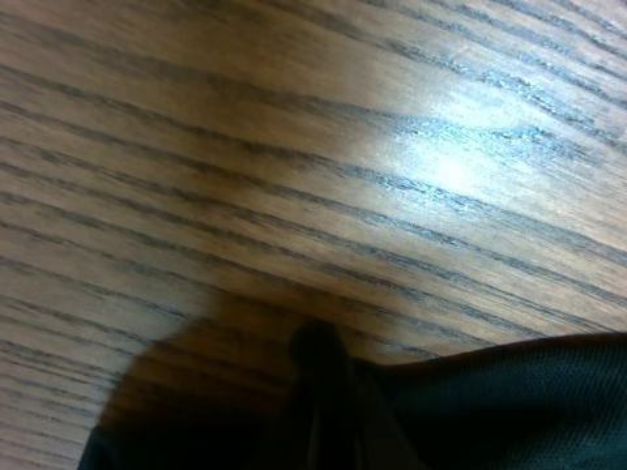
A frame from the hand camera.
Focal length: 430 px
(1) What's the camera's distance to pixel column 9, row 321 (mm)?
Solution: 99 mm
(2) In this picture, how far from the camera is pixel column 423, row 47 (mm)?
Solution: 79 mm
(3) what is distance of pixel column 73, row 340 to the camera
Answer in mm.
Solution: 100 mm
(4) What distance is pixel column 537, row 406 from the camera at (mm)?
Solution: 98 mm
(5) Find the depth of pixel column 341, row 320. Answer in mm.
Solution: 95 mm
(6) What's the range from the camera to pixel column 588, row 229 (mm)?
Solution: 87 mm
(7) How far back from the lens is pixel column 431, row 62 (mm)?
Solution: 79 mm
